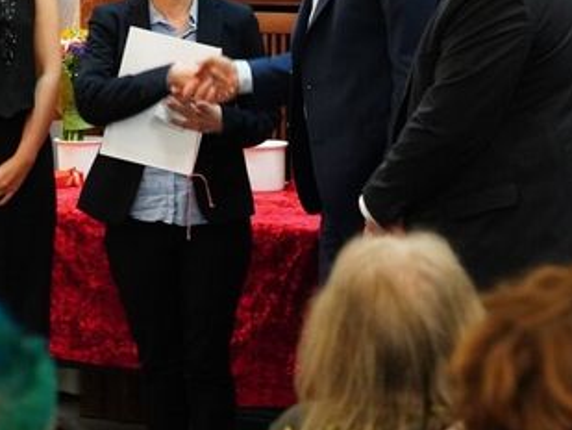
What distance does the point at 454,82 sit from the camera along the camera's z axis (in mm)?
3429

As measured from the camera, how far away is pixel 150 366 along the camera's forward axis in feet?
14.3

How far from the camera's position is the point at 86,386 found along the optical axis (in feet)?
18.2

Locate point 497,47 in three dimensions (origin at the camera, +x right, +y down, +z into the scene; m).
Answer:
(0.34, -0.27, 3.41)

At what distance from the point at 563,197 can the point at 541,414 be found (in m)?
2.01

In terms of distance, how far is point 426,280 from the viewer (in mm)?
2529

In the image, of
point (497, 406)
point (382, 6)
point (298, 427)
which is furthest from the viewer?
point (382, 6)

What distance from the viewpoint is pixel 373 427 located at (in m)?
2.54

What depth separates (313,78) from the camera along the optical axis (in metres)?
3.96

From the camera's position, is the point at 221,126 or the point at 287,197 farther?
the point at 287,197

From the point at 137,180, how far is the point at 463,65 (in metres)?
1.03

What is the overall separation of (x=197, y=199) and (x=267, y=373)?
0.61 m

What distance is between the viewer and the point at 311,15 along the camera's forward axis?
3.98 meters

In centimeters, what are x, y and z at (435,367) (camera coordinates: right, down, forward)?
(18, 18, 256)

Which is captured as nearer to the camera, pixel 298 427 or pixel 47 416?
pixel 47 416

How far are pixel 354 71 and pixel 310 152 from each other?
28cm

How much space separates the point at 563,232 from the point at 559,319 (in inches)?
77.0

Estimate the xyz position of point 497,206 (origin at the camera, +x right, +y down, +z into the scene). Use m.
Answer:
(0.35, -0.01, 3.50)

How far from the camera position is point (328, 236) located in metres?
3.96

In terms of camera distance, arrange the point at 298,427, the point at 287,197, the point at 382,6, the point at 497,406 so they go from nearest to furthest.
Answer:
1. the point at 497,406
2. the point at 298,427
3. the point at 382,6
4. the point at 287,197

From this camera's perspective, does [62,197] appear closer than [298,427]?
No

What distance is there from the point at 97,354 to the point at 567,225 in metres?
1.67

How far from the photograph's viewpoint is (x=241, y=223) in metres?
4.33
